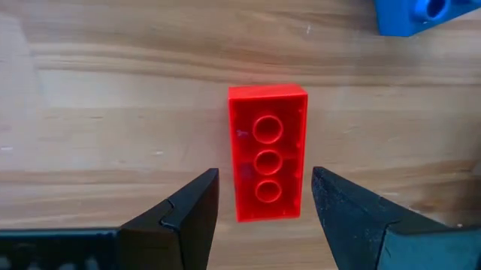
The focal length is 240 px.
Question: To crop this photo so the blue brick at <425, 15> stays in but the red brick at <267, 150> is cut off, which side should I trim from, right or left?
Answer: left

Question: If the photo is cropped starting at the upper edge, would the red brick at <267, 150> be removed before the blue brick at <425, 15>?
Answer: no

Question: Is it wrong to say that the red brick at <267, 150> sits left of the blue brick at <425, 15> from the camera's point of view?
Answer: no

